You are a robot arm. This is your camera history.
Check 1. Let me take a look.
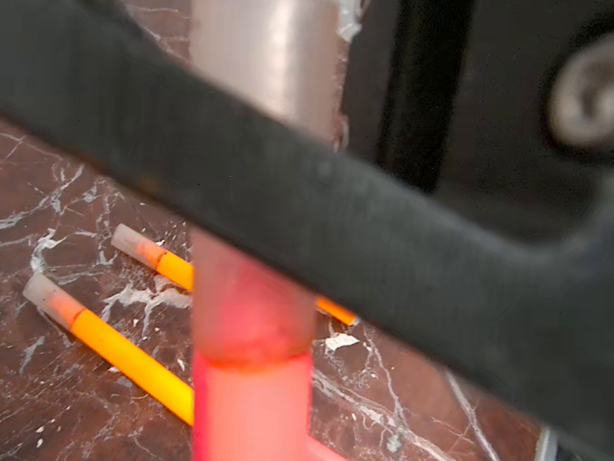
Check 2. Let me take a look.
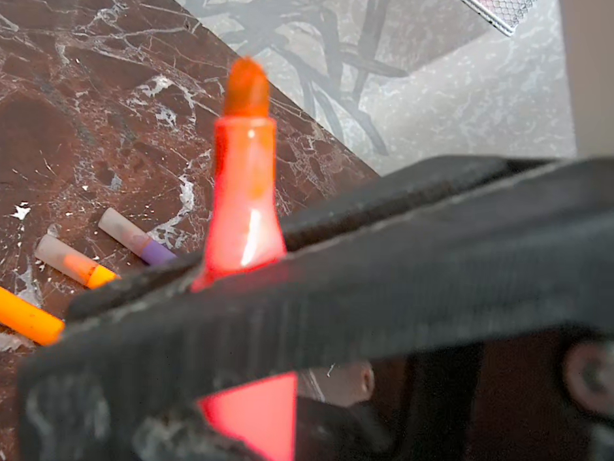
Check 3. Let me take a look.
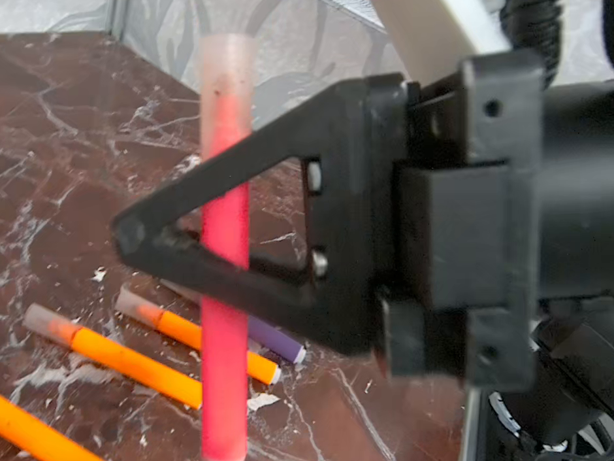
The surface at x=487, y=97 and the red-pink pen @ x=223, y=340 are 9.4 cm apart.
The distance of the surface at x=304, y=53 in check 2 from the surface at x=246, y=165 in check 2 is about 63.4 cm.
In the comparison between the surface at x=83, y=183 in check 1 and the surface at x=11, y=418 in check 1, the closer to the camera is the surface at x=11, y=418 in check 1.
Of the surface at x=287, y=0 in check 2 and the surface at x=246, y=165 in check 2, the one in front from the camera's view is the surface at x=246, y=165 in check 2.
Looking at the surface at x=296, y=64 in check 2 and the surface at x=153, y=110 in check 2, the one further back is the surface at x=296, y=64 in check 2.
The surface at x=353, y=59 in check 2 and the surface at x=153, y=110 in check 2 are 32.0 cm apart.
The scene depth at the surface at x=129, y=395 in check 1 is 23.1 cm.
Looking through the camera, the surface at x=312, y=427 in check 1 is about 27.0 cm away.
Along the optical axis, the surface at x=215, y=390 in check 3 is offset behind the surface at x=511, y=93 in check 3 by 4.9 cm.
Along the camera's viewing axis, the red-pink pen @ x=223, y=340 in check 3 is 13.6 cm out.
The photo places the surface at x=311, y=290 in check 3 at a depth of 11.8 cm.
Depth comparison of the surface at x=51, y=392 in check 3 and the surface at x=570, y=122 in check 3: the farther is the surface at x=51, y=392 in check 3.
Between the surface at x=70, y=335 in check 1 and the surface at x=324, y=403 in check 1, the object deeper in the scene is the surface at x=324, y=403 in check 1.
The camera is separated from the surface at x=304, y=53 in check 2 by 65.4 cm.
